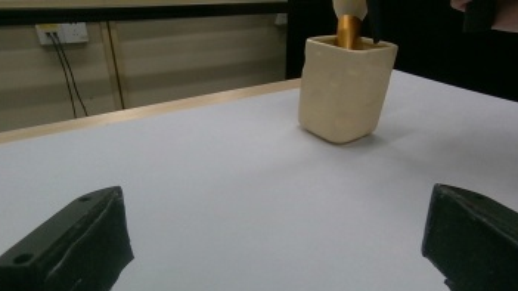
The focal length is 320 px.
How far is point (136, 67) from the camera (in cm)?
145.3
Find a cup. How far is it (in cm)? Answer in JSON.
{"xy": [347, 93], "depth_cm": 34.2}
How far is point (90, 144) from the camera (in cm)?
36.9
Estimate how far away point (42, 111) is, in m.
1.296
